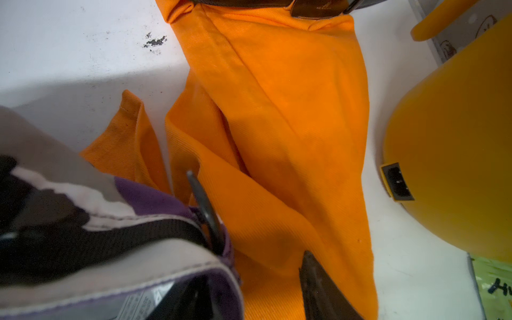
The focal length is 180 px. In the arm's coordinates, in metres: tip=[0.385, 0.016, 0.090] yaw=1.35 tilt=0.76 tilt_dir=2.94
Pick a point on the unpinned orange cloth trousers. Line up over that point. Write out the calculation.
Unpinned orange cloth trousers: at (267, 116)
Where the gripper would land: (257, 241)
Offset right in the picture ~ 0.009 m
Offset up in the picture ~ 0.092 m
Picture right, in the arm's axes = (cos(yaw), sin(yaw)) = (cos(1.35), sin(1.35)) = (0.219, 0.976)
Picture up, in the arm's axes = (-sin(yaw), cos(yaw)) = (-0.976, 0.219)
Move = offset right * picture right + offset up * picture up = 0.009 * (0.219, 0.976) + 0.092 * (-0.976, 0.219) = (-0.088, 0.029) m
New position = tip + move = (0.385, 0.016) + (-0.088, 0.029) = (0.297, 0.045) m
Distance to move = sqrt((-0.088)**2 + 0.029**2) = 0.093 m
Lined up to begin with (within 0.02 m)? 0.093 >= 0.02, so no
